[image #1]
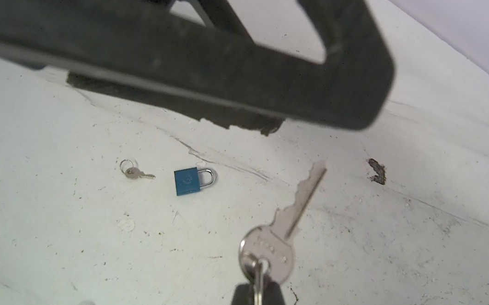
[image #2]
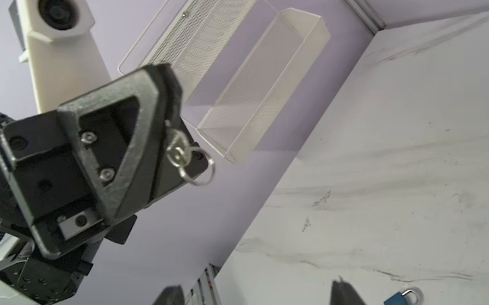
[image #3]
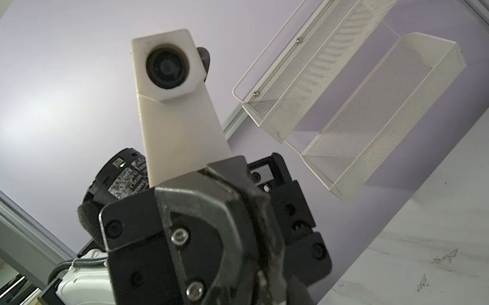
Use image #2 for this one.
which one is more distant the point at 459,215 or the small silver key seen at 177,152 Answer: The point at 459,215 sits farther back.
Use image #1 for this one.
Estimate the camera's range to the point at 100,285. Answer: That's 289 mm.
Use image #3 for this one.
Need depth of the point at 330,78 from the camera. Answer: Its depth is about 556 mm.
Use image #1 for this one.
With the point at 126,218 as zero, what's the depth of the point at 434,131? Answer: It's 81 mm farther away.
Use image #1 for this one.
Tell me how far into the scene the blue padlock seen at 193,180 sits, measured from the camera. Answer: 331 mm or so.
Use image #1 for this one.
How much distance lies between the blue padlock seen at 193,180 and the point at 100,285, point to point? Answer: Best guess: 117 mm.
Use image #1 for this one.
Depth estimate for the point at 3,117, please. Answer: Approximately 358 mm.
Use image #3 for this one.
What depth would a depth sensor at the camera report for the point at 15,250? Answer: About 809 mm.
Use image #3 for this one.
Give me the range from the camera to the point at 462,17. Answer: It's about 642 mm away.
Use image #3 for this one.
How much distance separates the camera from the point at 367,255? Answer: Close to 674 mm.
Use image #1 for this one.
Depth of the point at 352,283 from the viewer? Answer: Its depth is about 306 mm.
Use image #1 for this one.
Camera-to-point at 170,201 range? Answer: Its depth is about 328 mm.
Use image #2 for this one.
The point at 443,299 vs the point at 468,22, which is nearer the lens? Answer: Closer: the point at 443,299
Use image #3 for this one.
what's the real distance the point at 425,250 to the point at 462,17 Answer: approx 474 mm
